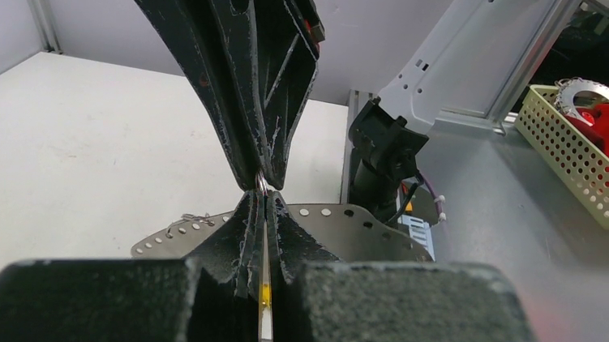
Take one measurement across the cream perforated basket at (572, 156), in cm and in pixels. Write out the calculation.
True size: about 7.1 cm
Opposite edges: (554, 171), (588, 141)
Size in pixels = sqrt((588 - 554)^2 + (171 - 141)^2) = 45 px
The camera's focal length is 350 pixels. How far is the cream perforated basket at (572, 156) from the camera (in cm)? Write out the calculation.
Depth = focal length * true size / size in pixels = 350 * 7.1 / 45 = 55.2 cm
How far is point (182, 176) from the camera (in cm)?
51.5
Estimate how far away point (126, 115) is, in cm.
61.7
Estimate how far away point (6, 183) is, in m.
0.48
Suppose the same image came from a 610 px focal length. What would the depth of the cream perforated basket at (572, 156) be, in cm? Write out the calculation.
Depth = focal length * true size / size in pixels = 610 * 7.1 / 45 = 96.2 cm
